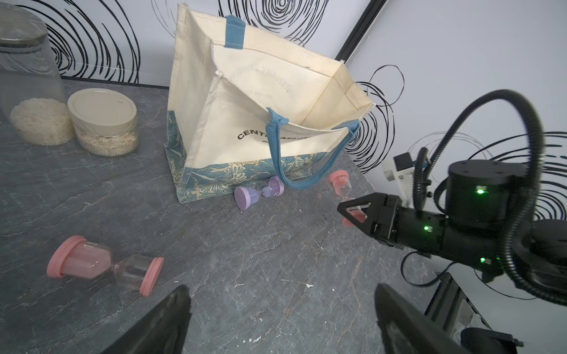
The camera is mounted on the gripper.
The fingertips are 24.5 cm off the work surface.
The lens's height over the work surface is 34.0 cm.
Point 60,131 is 2.5 cm above the work surface.
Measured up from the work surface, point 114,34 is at 7.1 cm.
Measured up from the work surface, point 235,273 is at 0.0 cm.
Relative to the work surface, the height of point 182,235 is 0.0 cm.
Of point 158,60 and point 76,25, point 158,60 is lower.
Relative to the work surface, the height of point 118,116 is 7.3 cm.
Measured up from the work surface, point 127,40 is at 6.3 cm.
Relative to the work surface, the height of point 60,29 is 5.9 cm.
